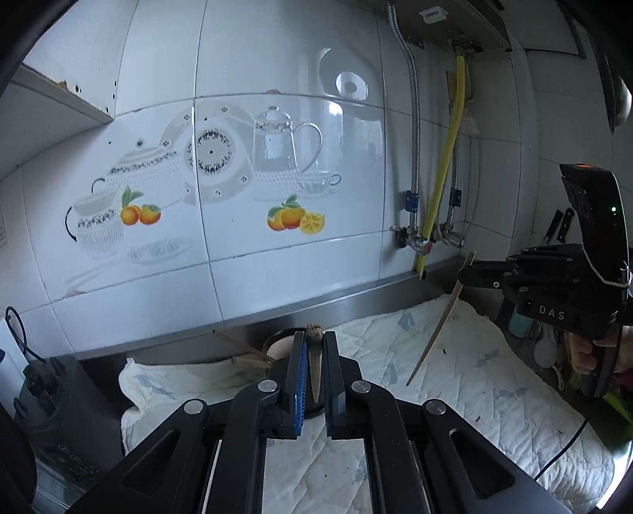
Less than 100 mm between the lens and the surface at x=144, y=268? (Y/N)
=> N.
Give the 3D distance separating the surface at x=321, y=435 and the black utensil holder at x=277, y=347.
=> Approximately 155 mm.
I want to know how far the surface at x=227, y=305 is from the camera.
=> Approximately 385 mm.
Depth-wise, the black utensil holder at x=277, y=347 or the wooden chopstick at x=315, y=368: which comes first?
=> The wooden chopstick.
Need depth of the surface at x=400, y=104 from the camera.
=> Approximately 376 mm.
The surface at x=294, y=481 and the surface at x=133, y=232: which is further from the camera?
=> The surface at x=133, y=232.
